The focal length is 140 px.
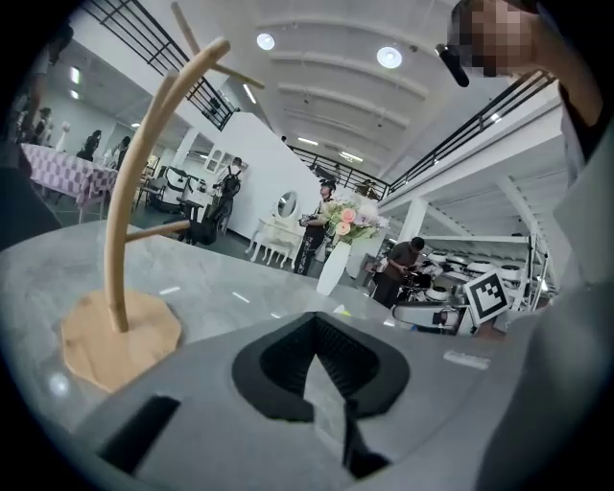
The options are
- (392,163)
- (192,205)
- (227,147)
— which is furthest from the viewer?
(392,163)

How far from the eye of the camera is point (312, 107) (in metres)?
5.11

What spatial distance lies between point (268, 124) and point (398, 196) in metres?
6.68

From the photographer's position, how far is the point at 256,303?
30.7 cm

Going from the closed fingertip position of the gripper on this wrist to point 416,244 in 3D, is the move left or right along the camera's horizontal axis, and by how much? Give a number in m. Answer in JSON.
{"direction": "right", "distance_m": 1.345}

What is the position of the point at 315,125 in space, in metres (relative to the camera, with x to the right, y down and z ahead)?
(0.145, -5.917, 6.170)

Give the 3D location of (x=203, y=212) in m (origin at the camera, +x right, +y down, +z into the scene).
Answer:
(-2.431, -0.665, 2.785)

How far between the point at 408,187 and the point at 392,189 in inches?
91.26

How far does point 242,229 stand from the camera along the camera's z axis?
11.951ft

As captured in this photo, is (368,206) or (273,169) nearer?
(368,206)

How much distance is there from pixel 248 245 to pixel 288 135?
745.6 centimetres

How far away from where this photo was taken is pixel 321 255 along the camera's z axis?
5.50m

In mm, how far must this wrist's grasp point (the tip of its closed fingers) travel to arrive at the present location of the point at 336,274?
425

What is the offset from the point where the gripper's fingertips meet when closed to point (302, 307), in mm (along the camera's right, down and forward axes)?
(-34, 127, 269)

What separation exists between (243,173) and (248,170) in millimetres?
178

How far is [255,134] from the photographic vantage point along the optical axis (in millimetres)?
3433

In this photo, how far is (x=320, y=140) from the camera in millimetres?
7138

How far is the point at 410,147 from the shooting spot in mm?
3864

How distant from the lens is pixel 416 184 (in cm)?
242.6

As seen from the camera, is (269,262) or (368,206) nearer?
(368,206)

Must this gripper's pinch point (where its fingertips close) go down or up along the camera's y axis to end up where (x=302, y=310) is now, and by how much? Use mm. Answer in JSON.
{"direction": "down", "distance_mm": 129}

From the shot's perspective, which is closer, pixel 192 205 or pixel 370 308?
pixel 370 308

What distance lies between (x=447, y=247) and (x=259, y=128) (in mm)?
5251

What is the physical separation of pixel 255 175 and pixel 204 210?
1.56m

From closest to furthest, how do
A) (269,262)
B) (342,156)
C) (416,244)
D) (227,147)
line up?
(416,244) → (269,262) → (227,147) → (342,156)

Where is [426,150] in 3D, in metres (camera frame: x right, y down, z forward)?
(4.106, -3.316, 3.888)

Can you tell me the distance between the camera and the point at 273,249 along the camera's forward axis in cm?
278.4
